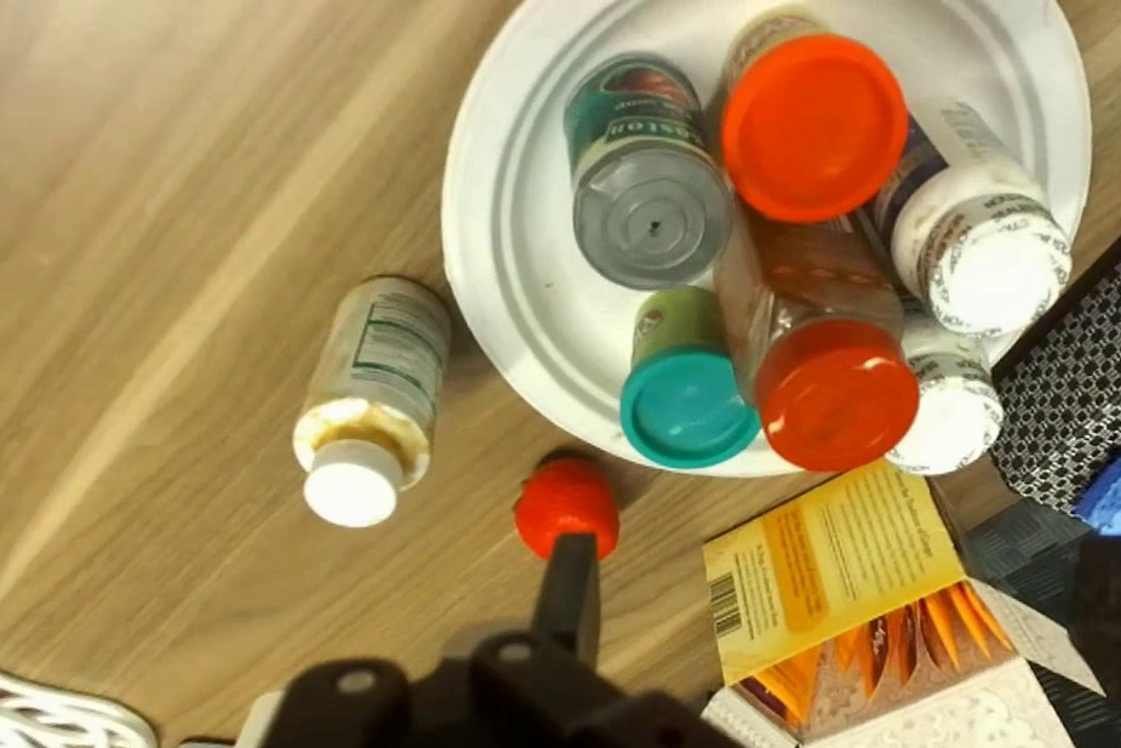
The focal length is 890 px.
the grey-lidded jar at pixel (650, 223)/the teal-topped jar at pixel (687, 406) closer to camera: grey-lidded jar
nearer to lens (the white plate / the tall red-capped bottle): tall red-capped bottle
the orange-lidded tub - width (millimetres): 50
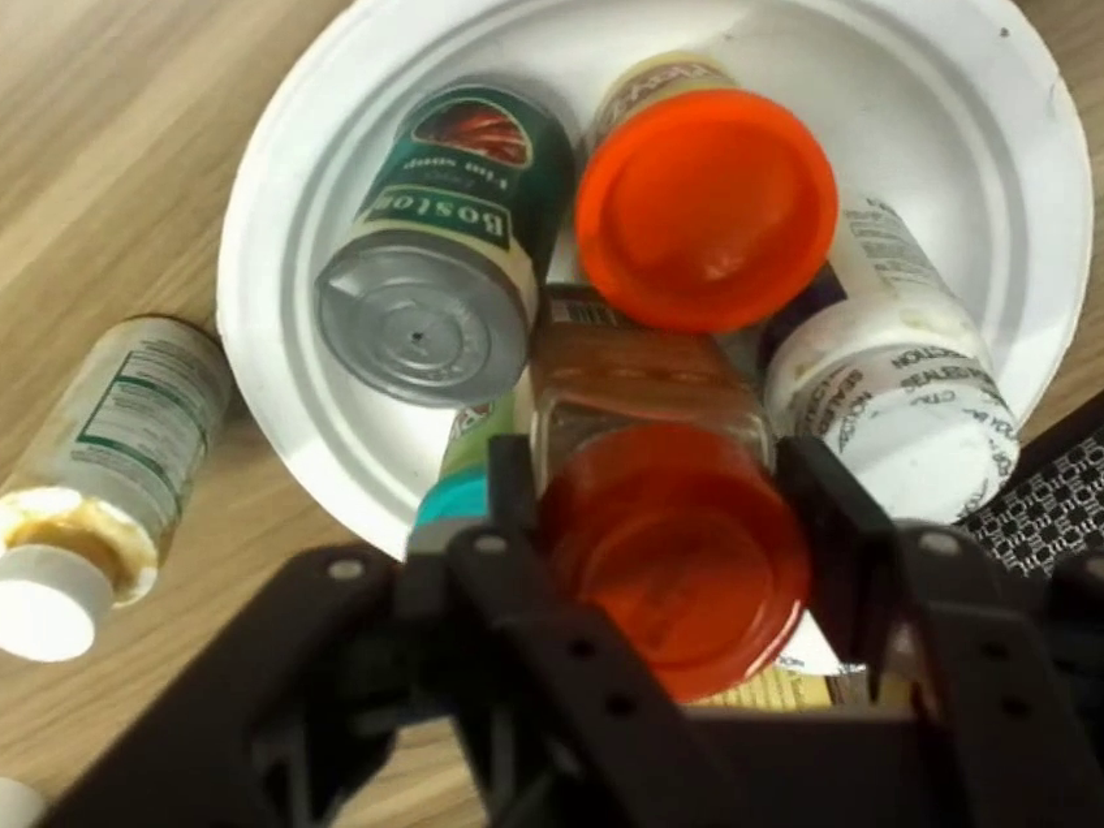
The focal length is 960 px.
the green can - width (millimetres): 40
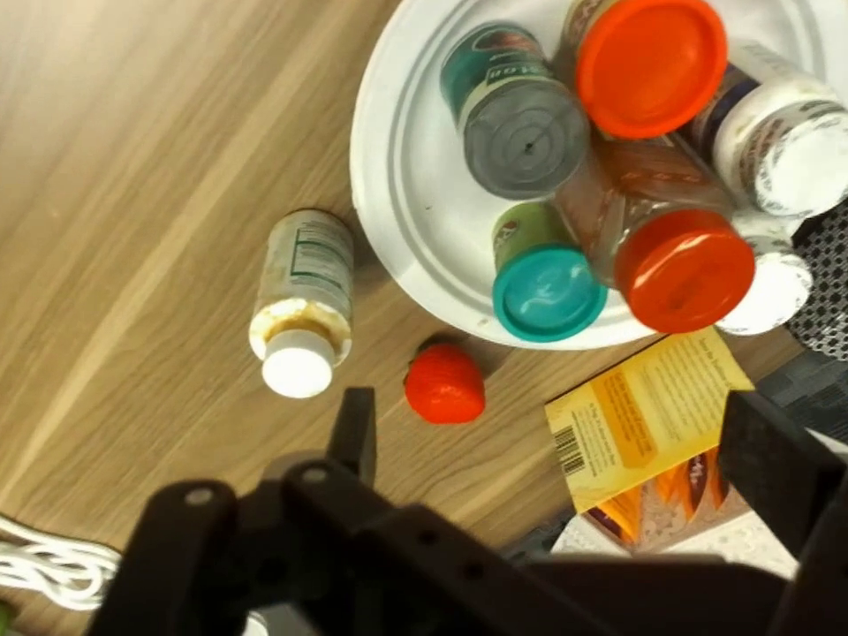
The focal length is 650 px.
the orange plushie - width (millimetres): 42
